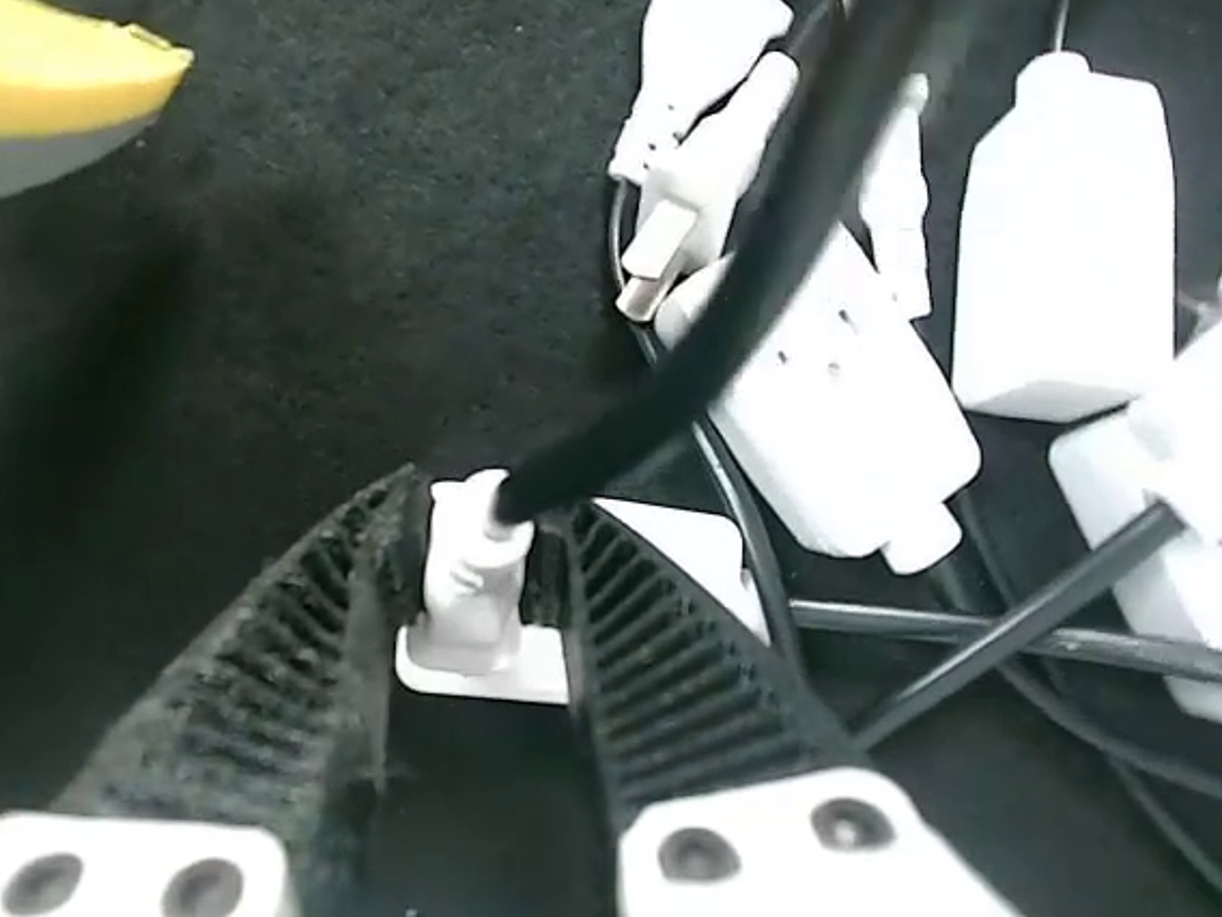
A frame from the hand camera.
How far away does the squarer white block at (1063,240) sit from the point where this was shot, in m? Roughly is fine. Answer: Approx. 0.14 m.
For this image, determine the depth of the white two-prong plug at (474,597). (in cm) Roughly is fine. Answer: Approx. 12 cm.
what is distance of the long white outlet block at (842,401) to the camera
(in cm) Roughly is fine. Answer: Approx. 14 cm.
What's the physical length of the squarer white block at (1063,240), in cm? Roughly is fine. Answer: Approx. 5 cm.
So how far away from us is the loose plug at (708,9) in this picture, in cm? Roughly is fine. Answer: Approx. 16 cm.
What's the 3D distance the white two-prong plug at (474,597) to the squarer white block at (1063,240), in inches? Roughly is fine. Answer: Approx. 4 in.
